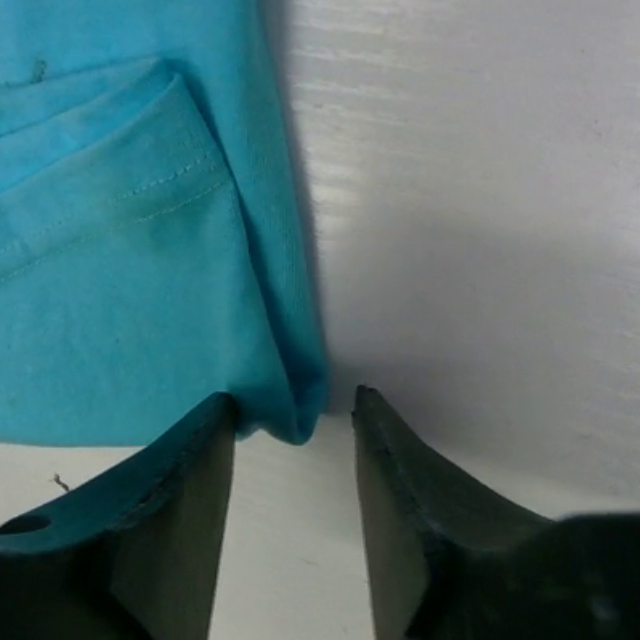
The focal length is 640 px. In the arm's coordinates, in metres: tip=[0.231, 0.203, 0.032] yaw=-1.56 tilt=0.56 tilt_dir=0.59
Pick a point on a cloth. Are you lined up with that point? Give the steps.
Cloth: at (50, 241)
Spot straight below the gripper: (293, 404)
Error right in the picture: about -0.060 m
Error up in the picture: about 0.036 m
Picture right, in the arm's axes = (cos(yaw), sin(yaw)) = (cos(-1.56), sin(-1.56)) = (0.011, -1.000)
Picture up, in the arm's axes = (-sin(yaw), cos(yaw)) = (1.000, 0.011)
Move = error right * picture right + error up * picture up = -0.060 * (0.011, -1.000) + 0.036 * (1.000, 0.011) = (0.035, 0.060) m
Goal = tip + move = (0.231, 0.203) + (0.035, 0.060) = (0.266, 0.263) m
Distance to move = sqrt(0.035^2 + 0.060^2) = 0.069 m
Lined up (within 0.02 m)? 0.069 >= 0.02, so no
